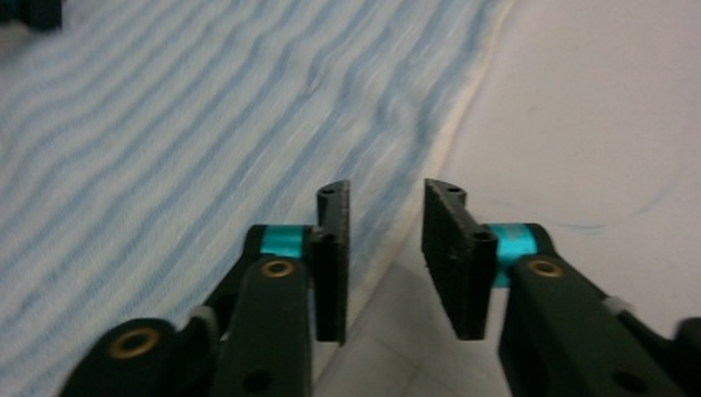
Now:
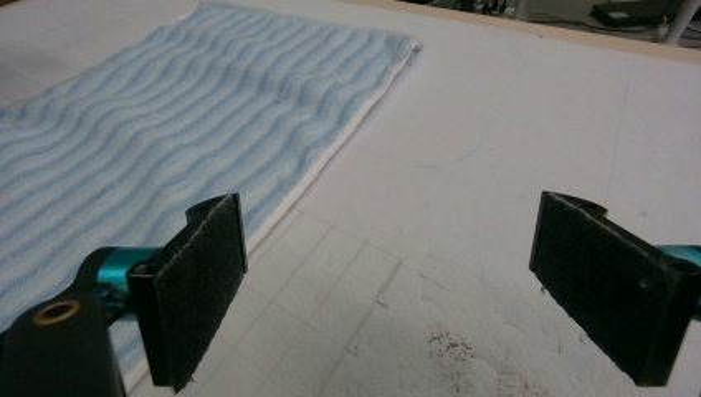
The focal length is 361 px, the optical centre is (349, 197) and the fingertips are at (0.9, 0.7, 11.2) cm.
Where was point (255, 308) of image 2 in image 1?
out of view
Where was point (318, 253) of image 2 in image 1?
out of view
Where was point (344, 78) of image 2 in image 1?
[414, 35]
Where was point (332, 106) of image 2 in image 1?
[402, 105]
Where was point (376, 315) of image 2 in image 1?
out of view
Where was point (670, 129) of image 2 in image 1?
out of view
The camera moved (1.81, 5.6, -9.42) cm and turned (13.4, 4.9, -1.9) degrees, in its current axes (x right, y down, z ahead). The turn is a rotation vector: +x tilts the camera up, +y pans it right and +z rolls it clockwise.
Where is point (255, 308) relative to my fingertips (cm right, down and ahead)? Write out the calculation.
Same point in image 1: out of view, so can't triangulate
Depth by eye ≈ 15.4 cm
Right of the camera = (x − centre x) × depth / focal length = (255 − 349) × 15.4 / 361 = -4.0 cm
Down from the camera = (y − centre y) × depth / focal length = (308 − 197) × 15.4 / 361 = 4.7 cm
From the fingertips = (right, down, depth) − fingertips = (-4.0, 4.7, 15.4) − (0.9, 0.7, 11.2) = (-4.9, 4.0, 4.2) cm
Between the fingers? no
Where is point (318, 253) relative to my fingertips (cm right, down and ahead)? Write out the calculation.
Same point in image 1: out of view, so can't triangulate
Depth by eye ≈ 17.1 cm
Right of the camera = (x − centre x) × depth / focal length = (318 − 349) × 17.1 / 361 = -1.5 cm
Down from the camera = (y − centre y) × depth / focal length = (253 − 197) × 17.1 / 361 = 2.7 cm
From the fingertips = (right, down, depth) − fingertips = (-1.5, 2.7, 17.1) − (0.9, 0.7, 11.2) = (-2.4, 2.0, 5.9) cm
Between the fingers? no
